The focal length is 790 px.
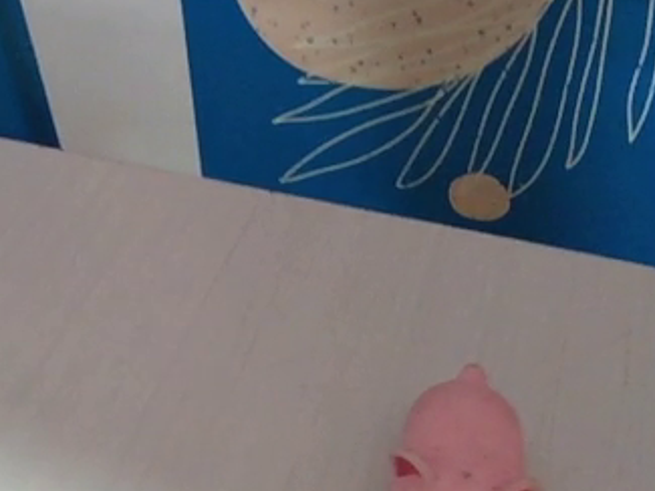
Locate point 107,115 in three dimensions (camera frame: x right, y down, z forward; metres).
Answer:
(-0.154, -0.091, 0.552)

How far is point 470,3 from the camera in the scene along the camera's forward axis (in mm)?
407

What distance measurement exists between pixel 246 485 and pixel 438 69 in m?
0.29

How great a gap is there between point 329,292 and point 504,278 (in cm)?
5.4

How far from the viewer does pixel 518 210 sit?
0.48 meters

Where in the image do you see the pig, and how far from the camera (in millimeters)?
[462,477], 177 millimeters

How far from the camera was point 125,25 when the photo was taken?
494 millimetres

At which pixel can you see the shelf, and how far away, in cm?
[87,367], 22.5 cm

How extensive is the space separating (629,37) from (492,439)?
26.6cm

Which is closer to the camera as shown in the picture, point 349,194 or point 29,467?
point 29,467

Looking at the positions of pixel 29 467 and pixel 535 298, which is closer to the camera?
pixel 29 467

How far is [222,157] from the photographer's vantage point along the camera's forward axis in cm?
53.9

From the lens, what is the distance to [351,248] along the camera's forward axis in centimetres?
26.3

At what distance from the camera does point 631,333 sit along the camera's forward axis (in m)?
0.24

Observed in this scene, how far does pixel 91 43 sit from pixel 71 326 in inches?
12.91

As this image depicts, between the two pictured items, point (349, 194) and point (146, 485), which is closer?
point (146, 485)

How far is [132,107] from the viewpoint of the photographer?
0.54 metres

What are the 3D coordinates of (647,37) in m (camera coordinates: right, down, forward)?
(0.142, -0.093, 0.388)

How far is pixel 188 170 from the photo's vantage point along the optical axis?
559 millimetres
